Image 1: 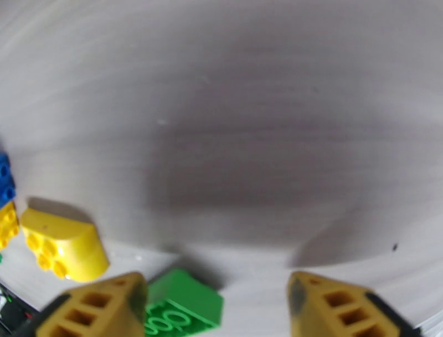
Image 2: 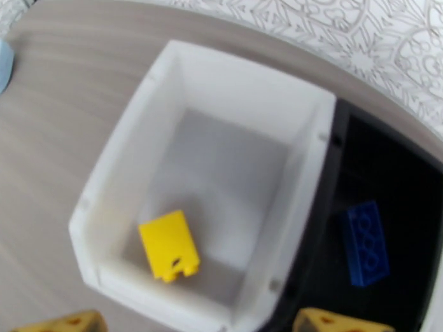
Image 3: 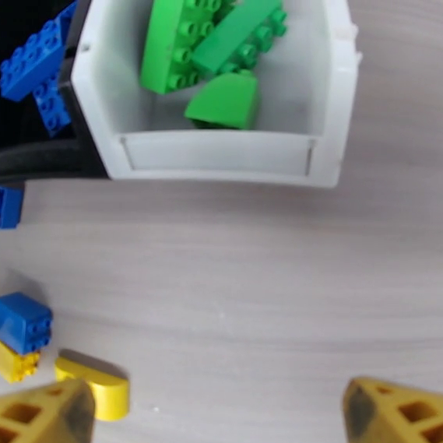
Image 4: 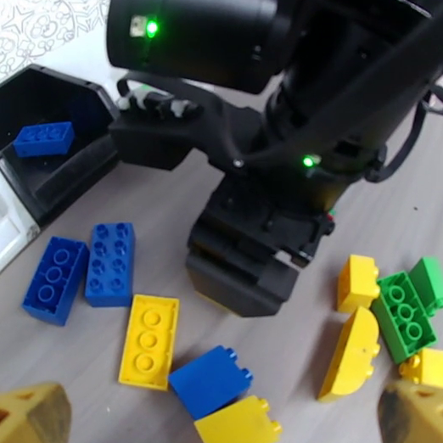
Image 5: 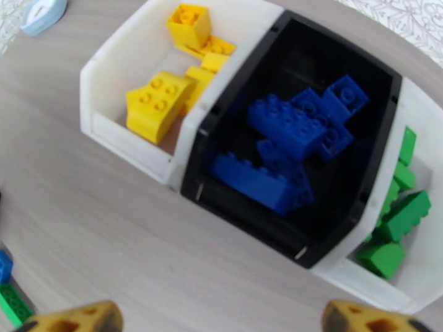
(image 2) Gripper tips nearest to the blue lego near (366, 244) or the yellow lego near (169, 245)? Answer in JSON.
{"result": "yellow lego"}

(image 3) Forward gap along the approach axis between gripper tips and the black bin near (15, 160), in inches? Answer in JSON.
{"result_in": 4.7}

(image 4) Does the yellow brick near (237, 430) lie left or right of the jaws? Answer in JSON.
{"result": "right"}

